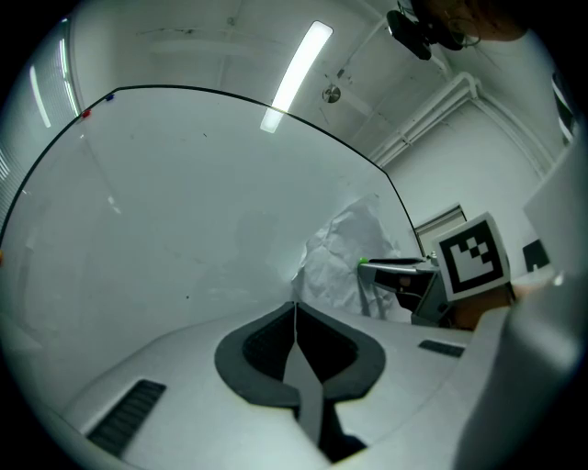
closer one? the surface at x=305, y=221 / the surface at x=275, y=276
the surface at x=275, y=276

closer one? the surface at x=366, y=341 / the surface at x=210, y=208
the surface at x=366, y=341

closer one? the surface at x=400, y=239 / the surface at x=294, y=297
the surface at x=294, y=297

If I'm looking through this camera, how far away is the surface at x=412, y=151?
about 154 cm

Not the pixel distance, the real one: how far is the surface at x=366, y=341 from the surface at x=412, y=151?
about 270 cm

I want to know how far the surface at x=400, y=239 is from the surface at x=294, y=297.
about 40 cm

